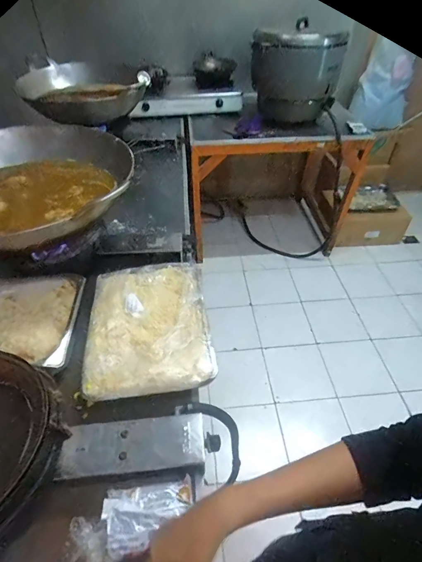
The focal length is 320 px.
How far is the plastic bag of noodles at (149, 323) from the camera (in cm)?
76.0
